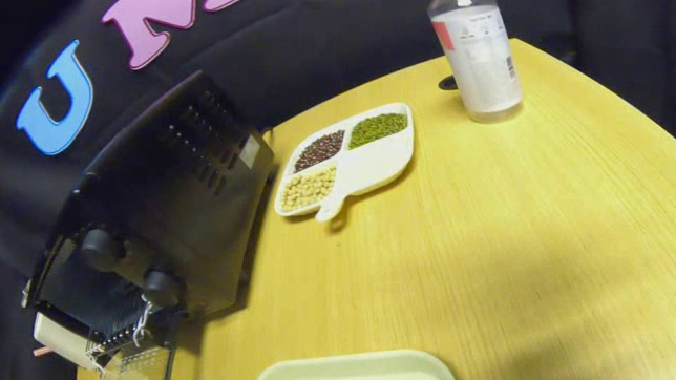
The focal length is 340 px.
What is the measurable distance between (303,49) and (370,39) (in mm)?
133

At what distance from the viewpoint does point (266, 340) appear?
0.262 meters

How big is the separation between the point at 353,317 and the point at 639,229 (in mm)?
207

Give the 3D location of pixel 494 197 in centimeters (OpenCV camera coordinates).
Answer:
(11.4, 0.4, 23.6)

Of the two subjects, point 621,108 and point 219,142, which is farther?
point 219,142

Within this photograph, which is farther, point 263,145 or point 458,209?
point 263,145

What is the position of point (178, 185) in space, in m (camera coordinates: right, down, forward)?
(-0.145, -0.014, 0.288)

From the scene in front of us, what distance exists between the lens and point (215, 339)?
30.3 cm

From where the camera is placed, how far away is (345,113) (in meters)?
0.517

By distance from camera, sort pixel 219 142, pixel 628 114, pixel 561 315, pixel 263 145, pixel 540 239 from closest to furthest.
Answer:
pixel 561 315 → pixel 540 239 → pixel 628 114 → pixel 219 142 → pixel 263 145

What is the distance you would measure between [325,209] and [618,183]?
0.797 feet

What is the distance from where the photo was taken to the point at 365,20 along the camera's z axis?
633mm

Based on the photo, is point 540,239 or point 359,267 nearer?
point 540,239

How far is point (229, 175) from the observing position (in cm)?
35.6

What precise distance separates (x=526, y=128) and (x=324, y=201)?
202mm

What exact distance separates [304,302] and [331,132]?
10.47 inches

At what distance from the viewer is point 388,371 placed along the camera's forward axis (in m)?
0.178

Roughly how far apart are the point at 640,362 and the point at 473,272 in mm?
121

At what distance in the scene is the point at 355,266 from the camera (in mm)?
264

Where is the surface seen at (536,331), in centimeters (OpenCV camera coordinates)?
(10.4, 8.5, 14.6)

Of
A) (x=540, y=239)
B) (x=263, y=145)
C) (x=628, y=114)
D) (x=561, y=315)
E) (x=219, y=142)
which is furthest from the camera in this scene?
(x=263, y=145)

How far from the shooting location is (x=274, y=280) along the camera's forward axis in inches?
12.24

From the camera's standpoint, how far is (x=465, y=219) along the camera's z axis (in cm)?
23.6
